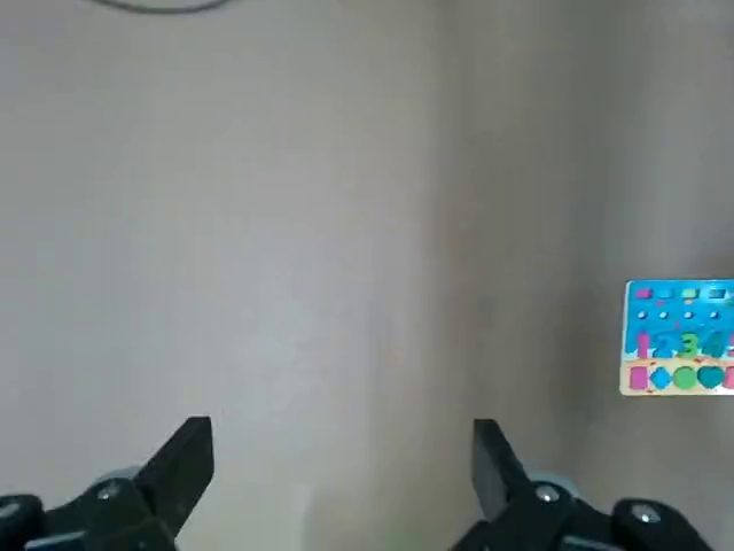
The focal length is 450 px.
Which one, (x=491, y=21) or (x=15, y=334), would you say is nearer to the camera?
(x=491, y=21)

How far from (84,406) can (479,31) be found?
2.659 ft

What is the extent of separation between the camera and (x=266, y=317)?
2.187 ft

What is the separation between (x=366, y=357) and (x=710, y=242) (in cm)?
53.8

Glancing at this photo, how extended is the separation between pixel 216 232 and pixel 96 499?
594 millimetres

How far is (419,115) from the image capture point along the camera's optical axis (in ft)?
2.077

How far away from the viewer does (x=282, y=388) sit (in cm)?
67.9

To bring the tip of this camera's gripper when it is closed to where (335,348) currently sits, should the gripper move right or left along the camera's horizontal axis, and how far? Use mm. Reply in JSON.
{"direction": "left", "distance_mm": 42}

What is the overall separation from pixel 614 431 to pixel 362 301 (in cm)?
44.0

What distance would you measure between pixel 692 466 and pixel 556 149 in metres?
0.538

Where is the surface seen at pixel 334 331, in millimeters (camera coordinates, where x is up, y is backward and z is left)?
(-74, -669, 52)

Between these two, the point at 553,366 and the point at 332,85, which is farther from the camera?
the point at 553,366

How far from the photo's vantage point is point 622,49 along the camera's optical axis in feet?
2.040

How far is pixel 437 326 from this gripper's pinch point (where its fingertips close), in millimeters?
524

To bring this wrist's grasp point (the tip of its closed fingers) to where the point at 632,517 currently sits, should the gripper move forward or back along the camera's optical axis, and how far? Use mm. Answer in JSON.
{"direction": "back", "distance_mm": 68}

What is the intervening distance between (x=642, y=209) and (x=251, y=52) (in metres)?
0.608

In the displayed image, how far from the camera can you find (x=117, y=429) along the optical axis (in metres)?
0.687

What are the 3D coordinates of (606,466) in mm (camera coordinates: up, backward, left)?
(-290, -693, -372)

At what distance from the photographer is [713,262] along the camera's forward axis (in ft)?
2.154

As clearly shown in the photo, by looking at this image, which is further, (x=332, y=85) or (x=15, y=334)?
(x=15, y=334)

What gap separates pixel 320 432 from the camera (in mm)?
687

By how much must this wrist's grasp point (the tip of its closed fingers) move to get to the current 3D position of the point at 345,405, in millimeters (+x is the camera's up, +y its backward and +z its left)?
(-139, -526, 27)

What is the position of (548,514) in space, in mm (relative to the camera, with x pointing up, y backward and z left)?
(-47, -89, -36)

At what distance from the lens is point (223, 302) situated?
0.664 meters

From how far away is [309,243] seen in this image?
65.5cm
